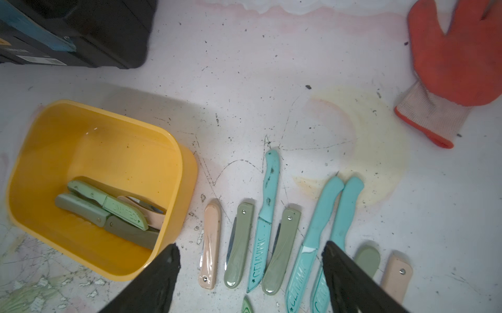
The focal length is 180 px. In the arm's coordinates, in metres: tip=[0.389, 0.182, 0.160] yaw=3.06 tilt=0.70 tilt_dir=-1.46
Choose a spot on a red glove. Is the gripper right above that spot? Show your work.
Red glove: at (456, 54)
Spot straight below the gripper: (265, 220)
Error right in the picture ~ 0.230 m
Error up in the picture ~ 0.184 m
Picture right, in the arm's axes = (cos(yaw), sin(yaw)) = (cos(3.06), sin(3.06)) = (-0.997, 0.082)
Picture up, in the arm's axes = (-sin(yaw), cos(yaw)) = (-0.082, -0.997)
Move = error right * picture right + error up * picture up = 0.230 * (-0.997, 0.082) + 0.184 * (-0.082, -0.997) = (-0.244, -0.165) m
Target = tip + move = (0.389, 0.182) + (-0.244, -0.165) = (0.145, 0.017) m
Distance to move = sqrt((-0.244)**2 + (-0.165)**2) = 0.295 m
Lined up (within 0.02 m)? 0.295 >= 0.02, so no
